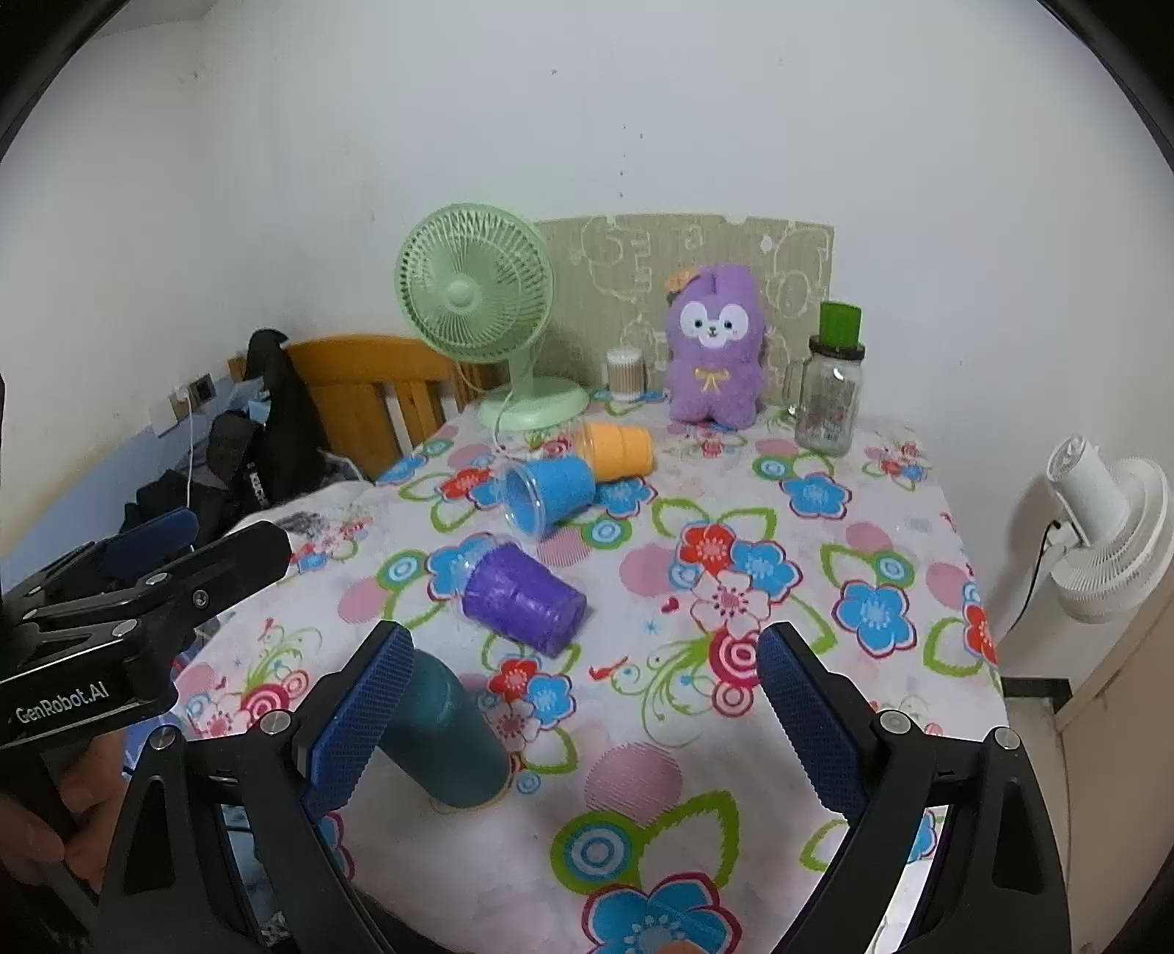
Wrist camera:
A scanner reads this picture one horizontal line at a time, beginning with the top line. Which of the blue cup at (544, 492) or the green lid does it reach first? the green lid
If this photo were mirrored left to right, would the green lid end up on the right half? no
Would moving the gripper leftward in the image take it from the green lid toward the blue cup at (544, 492)? yes
A scanner reads this picture one horizontal line at a time, beginning with the top line. Which of the orange cup at (617, 452) or the green fan does it reach first? the green fan
